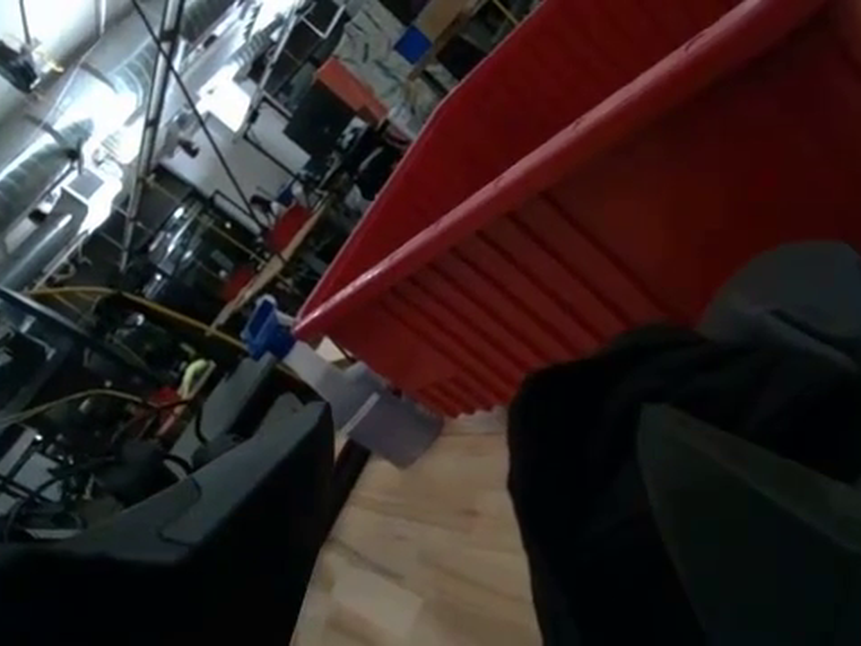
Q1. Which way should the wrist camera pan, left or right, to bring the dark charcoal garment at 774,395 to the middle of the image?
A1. Right

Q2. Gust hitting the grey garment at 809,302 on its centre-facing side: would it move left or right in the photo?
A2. Right

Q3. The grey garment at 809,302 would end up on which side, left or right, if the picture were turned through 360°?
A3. Right

